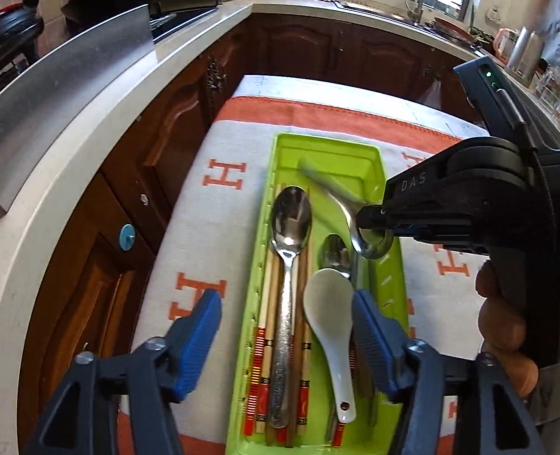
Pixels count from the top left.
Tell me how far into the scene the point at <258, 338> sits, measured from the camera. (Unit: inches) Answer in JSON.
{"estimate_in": 7.4}

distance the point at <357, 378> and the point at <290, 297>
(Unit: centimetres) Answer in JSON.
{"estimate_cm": 8.7}

